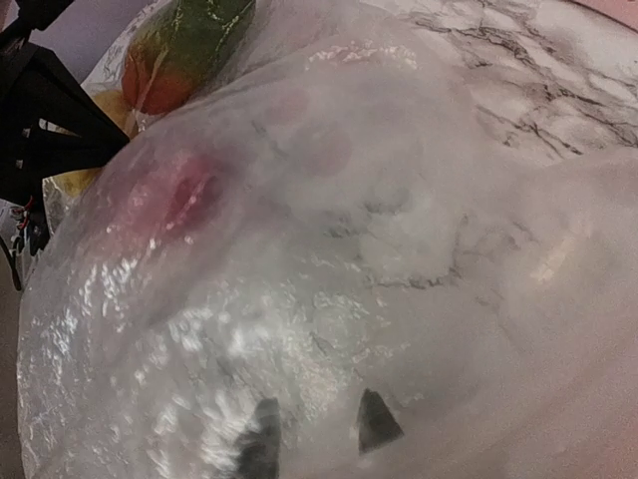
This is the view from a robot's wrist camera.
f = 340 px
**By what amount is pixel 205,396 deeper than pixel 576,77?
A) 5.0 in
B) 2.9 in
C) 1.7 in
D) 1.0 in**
C)

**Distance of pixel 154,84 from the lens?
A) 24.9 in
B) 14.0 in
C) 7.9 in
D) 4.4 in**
C)

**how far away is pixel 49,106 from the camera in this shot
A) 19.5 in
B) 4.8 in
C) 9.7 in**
B)

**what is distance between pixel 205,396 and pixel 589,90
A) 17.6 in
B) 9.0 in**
B)

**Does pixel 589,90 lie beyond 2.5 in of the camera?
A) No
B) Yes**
B)

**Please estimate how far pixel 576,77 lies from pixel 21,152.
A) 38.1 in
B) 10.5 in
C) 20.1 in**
B)

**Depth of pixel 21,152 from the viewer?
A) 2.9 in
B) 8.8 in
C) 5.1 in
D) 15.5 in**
C)

